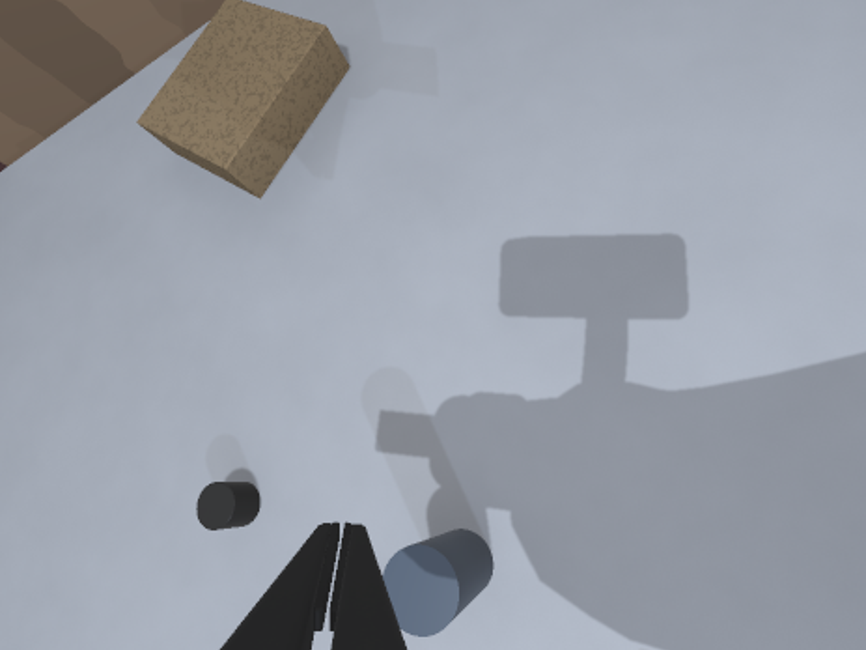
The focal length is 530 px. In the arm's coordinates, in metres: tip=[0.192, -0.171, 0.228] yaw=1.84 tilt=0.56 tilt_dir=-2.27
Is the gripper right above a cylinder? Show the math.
Cylinder: at (437, 579)
Spot straight below the gripper: (474, 504)
Gap right in the image ≈ 0.001 m
Gap up in the image ≈ -0.020 m
Image right, in the arm's axes = (cos(yaw), sin(yaw)) = (cos(1.84), sin(1.84)) = (-0.266, 0.964)
Image up, in the arm's axes = (-sin(yaw), cos(yaw)) = (-0.964, -0.266)
Move = gap right × image right + gap up × image up = 0.001 × (-0.266, 0.964) + (-0.020) × (-0.964, -0.266) = (0.019, 0.006) m
Target = tip + move = (0.192, -0.171) + (0.019, 0.006) = (0.211, -0.165) m
Distance to move = √(0.019² + 0.006²) = 0.01992 m
Lined up (within 0.02 m)? 0.01992 < 0.02, so yes
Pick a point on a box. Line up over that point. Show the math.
Box: at (247, 92)
Spot straight below the gripper: (474, 504)
Gap right in the image ≈ -0.123 m
Gap up in the image ≈ 0.226 m
Image right, in the arm's axes = (cos(yaw), sin(yaw)) = (cos(1.84), sin(1.84)) = (-0.266, 0.964)
Image up, in the arm's axes = (-sin(yaw), cos(yaw)) = (-0.964, -0.266)
Move = gap right × image right + gap up × image up = -0.123 × (-0.266, 0.964) + 0.226 × (-0.964, -0.266) = (-0.185, -0.179) m
Target = tip + move = (0.192, -0.171) + (-0.185, -0.179) = (0.007, -0.350) m
Distance to move = √((-0.185)² + (-0.179)²) = 0.257 m
Already lined up (within 0.02 m)? 0.257 ≥ 0.02, so no
